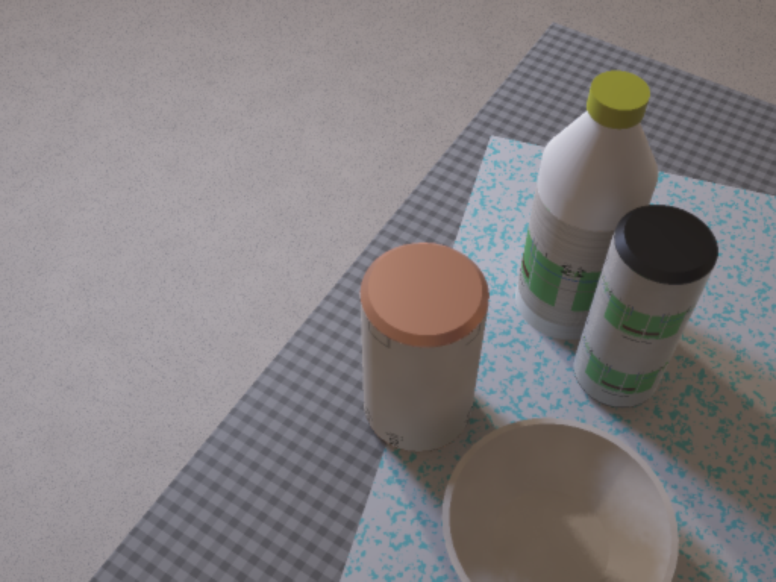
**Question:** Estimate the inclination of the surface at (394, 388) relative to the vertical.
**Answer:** Approx. 0°.

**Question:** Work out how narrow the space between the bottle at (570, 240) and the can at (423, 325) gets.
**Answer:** Approx. 6.3 cm.

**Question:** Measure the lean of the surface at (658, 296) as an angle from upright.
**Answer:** Approx. 0°.

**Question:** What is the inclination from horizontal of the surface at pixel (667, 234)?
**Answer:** Approx. 0°.

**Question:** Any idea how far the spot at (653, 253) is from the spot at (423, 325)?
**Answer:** Approx. 12.3 cm.

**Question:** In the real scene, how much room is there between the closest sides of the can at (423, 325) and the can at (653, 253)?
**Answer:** Approx. 6.7 cm.

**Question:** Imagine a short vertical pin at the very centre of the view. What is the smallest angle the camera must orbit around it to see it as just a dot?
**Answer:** Approx. 37°.

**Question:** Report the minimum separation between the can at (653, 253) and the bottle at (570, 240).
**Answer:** Approx. 0.5 cm.

